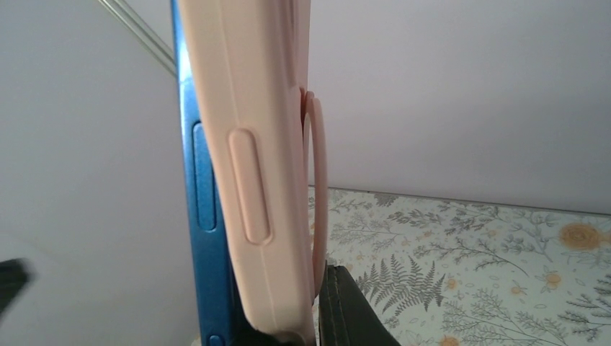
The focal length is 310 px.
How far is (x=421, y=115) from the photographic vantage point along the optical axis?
41.6 cm

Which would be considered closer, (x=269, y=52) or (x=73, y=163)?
(x=269, y=52)

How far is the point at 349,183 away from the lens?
684 mm

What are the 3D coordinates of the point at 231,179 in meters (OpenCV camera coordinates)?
(-0.011, 0.001, 0.046)

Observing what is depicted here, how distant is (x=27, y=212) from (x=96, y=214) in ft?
0.341

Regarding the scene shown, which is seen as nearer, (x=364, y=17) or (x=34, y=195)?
(x=364, y=17)

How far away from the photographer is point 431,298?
0.438m

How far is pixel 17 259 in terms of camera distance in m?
0.552

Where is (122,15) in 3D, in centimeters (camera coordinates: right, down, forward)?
(-37.7, -32.7, 62.4)

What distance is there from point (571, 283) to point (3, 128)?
0.876 meters

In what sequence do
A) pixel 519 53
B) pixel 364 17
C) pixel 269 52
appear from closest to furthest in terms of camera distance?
pixel 269 52 < pixel 519 53 < pixel 364 17

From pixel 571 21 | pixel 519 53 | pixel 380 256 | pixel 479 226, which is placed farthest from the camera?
pixel 380 256

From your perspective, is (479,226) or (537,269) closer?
(537,269)

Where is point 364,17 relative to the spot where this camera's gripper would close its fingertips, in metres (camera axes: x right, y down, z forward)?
(0.062, -0.211, 0.250)

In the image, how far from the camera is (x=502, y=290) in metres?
0.391

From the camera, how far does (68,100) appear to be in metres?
0.586

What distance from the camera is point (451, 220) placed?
0.502 metres

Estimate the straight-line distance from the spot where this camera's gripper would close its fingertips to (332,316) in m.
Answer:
0.030

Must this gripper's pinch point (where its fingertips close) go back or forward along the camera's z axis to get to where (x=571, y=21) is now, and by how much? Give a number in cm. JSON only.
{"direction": "forward", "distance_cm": 15.1}

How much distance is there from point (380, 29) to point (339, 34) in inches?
2.28

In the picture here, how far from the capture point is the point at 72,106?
59.0 centimetres

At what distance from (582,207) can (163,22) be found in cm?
76.5

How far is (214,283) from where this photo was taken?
5.9 centimetres

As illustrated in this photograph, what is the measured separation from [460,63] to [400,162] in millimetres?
224

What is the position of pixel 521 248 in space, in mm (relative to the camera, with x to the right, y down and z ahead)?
(287, 97, 410)

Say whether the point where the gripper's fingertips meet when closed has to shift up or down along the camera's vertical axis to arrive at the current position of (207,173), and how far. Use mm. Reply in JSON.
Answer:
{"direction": "up", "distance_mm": 34}

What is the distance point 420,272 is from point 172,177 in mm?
557
